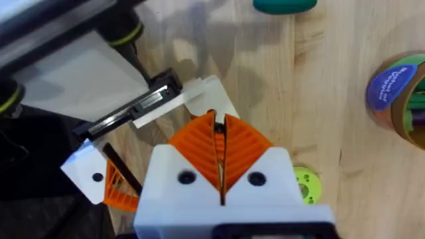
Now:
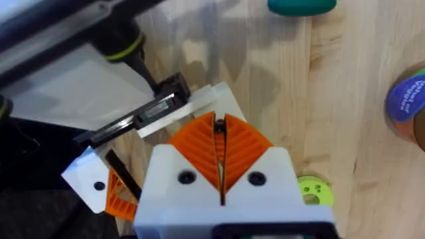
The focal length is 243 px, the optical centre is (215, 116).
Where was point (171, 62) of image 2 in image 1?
[162, 60]
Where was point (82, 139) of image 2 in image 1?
[80, 131]
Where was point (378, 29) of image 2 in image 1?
[356, 25]
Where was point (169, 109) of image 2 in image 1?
[163, 100]
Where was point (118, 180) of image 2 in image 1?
[116, 172]
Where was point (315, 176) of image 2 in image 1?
[304, 167]
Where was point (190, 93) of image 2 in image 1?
[182, 85]
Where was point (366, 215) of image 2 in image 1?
[353, 202]
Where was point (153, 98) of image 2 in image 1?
[147, 90]
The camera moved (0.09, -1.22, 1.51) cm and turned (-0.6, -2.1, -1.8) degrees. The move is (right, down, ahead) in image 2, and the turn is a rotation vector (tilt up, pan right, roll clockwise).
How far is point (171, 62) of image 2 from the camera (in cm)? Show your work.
Same point in image 1: (162, 60)
Lens distortion: small
Without the rotation = (162, 60) rotated by (0.6, 2.1, 1.8) degrees = (173, 56)
Disparity in y = 56 − 62 = -6 px, too small to triangulate
Depth ≈ 37.6 cm
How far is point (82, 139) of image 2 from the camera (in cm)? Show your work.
Same point in image 1: (80, 131)
Lens distortion: small
Without the rotation = (80, 131) rotated by (0.6, 2.1, 1.8) degrees = (91, 124)
Disparity in y = 124 − 139 = -15 px
Pixels from centre = 124 − 116 = 8 px
Depth = (focal length × move down − pixels from centre × move ahead) / disparity = (243 × (-1.22) − 8 × 1.51) / (-15) = (-296.46 − 12.08) / (-15) = -308.54 / (-15) = 20.6 cm
